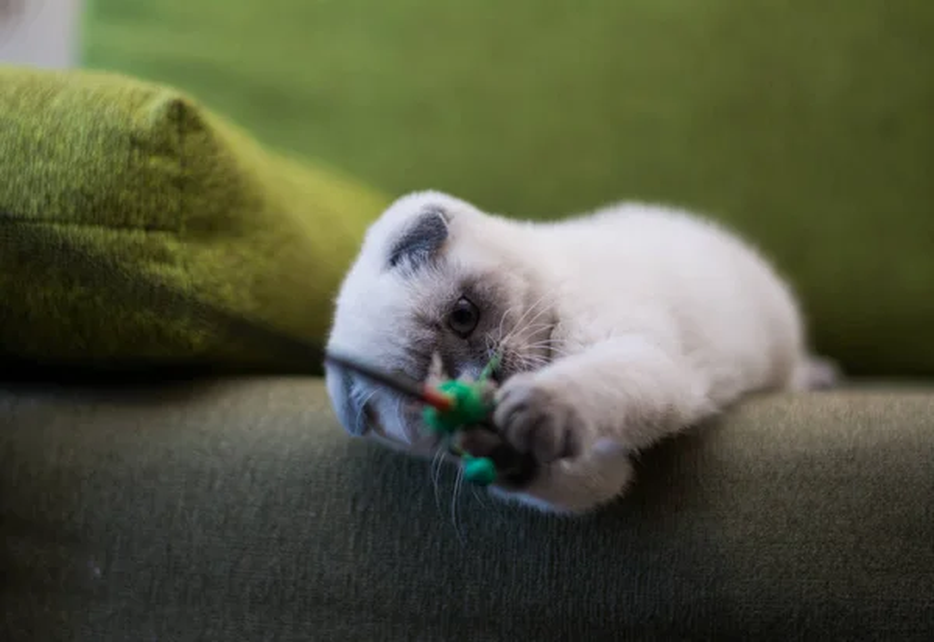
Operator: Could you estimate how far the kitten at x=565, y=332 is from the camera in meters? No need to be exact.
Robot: It's 0.46 metres away.
